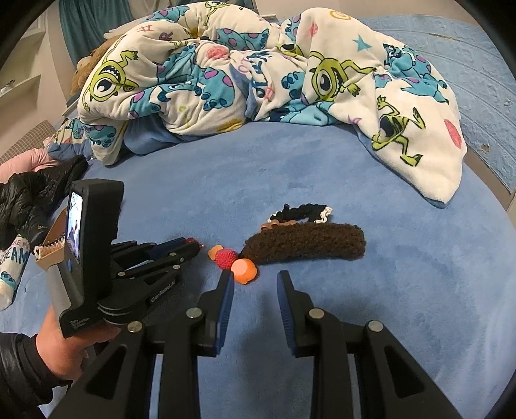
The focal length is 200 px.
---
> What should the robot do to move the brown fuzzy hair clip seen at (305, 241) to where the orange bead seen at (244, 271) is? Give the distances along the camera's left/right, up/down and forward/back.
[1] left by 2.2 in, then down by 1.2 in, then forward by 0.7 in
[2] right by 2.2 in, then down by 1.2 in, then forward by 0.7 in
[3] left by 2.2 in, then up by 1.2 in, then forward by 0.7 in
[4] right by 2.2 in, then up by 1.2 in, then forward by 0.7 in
1
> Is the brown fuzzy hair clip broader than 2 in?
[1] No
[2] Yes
1
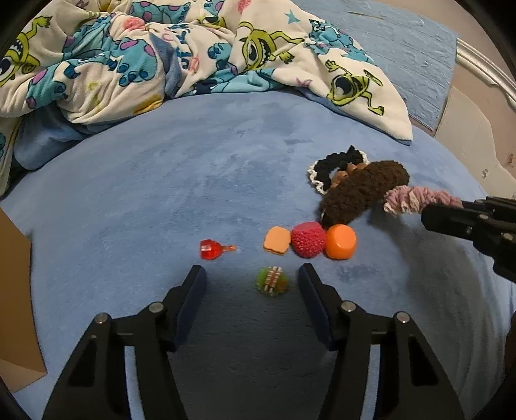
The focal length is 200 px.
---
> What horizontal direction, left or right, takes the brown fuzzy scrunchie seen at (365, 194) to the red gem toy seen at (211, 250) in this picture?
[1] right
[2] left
2
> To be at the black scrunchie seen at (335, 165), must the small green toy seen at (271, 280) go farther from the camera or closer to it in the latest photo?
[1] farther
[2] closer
1
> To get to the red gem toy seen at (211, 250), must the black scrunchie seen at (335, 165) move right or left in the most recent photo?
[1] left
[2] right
1
